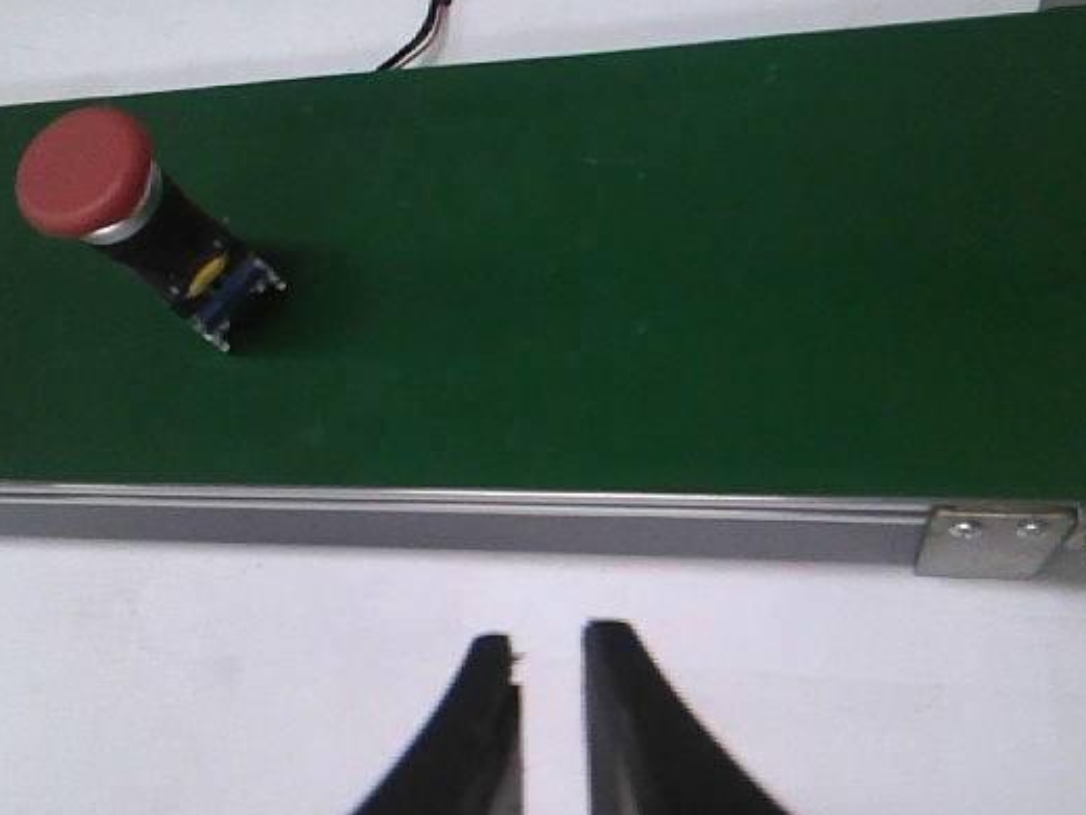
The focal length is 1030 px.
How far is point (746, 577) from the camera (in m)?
0.330
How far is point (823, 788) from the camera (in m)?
0.303
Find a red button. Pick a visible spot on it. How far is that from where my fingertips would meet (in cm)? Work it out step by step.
Where the fingertips would meet: pixel (567, 709), depth ≈ 11.7 cm
Red button: pixel (84, 168), depth ≈ 25.5 cm
Forward = object depth − fingertip depth = 25.5 − 11.7 = 13.8 cm
Right of the fingertips ≈ -11.5 cm
Down from the fingertips ≈ -9.6 cm
Total distance = √(forward² + right² + down²) = √(13.8² + (-11.5)² + (-9.6)²) = 20.4 cm
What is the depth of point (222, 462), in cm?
31.2
